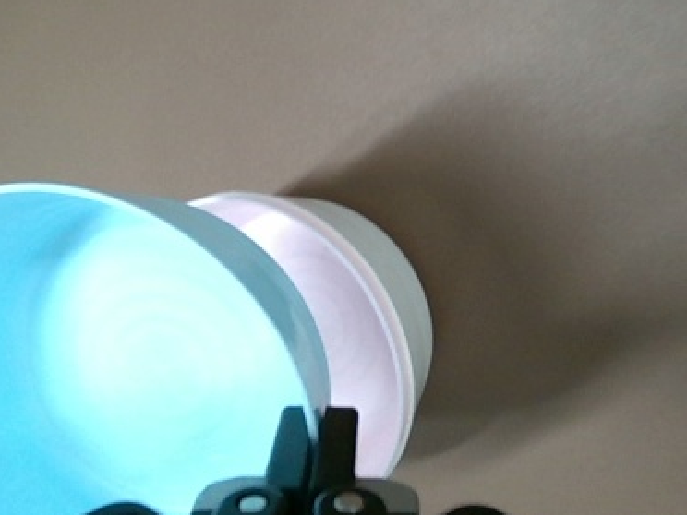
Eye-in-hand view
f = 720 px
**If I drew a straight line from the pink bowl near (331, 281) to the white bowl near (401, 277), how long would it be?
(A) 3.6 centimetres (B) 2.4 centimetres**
(B) 2.4 centimetres

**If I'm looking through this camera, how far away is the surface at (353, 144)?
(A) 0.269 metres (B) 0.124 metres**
(A) 0.269 metres

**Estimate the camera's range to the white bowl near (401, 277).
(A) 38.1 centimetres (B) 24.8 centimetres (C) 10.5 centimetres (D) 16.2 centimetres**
(B) 24.8 centimetres

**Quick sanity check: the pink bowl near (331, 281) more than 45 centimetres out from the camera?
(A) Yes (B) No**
(B) No

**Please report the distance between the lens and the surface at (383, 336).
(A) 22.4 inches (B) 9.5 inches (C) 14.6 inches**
(B) 9.5 inches

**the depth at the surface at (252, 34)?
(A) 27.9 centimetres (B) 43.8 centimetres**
(A) 27.9 centimetres

